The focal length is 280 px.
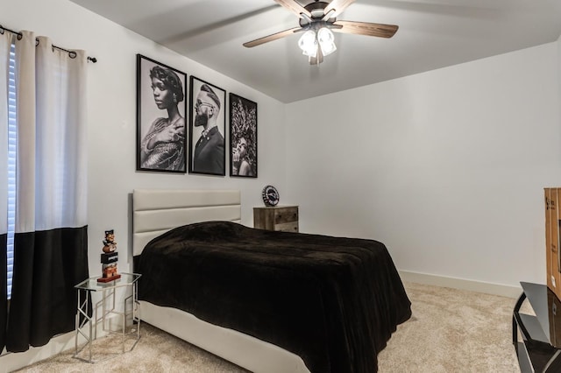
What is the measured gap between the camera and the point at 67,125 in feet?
6.76

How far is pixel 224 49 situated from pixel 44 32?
1484 millimetres

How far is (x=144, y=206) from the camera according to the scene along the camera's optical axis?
252 centimetres

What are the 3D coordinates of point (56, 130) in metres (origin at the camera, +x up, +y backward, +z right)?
(0.39, -1.98, -1.58)

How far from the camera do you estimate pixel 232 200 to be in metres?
3.50

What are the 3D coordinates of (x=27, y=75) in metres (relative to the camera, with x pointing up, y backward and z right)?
(0.72, -1.81, -1.64)

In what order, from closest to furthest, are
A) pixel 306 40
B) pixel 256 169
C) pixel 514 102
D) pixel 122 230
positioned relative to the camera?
pixel 306 40
pixel 122 230
pixel 514 102
pixel 256 169

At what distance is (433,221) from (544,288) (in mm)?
1989

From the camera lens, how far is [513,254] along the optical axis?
3020mm

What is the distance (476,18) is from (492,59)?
0.98 metres

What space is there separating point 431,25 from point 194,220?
2949 millimetres

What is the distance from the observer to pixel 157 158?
2756 millimetres

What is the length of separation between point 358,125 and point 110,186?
3.18 meters

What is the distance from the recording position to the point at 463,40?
9.14 ft

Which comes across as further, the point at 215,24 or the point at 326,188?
the point at 326,188

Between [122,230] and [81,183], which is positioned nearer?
[81,183]

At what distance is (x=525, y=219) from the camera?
2.96 meters

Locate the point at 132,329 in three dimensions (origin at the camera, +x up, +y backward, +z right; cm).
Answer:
(-122, -239, -126)

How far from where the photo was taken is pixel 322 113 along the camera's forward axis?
4.38 meters

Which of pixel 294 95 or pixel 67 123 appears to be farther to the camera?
pixel 294 95

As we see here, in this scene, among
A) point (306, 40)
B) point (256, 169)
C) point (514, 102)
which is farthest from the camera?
point (256, 169)

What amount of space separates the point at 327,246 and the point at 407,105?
2.43 m

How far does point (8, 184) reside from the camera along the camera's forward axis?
5.82 ft
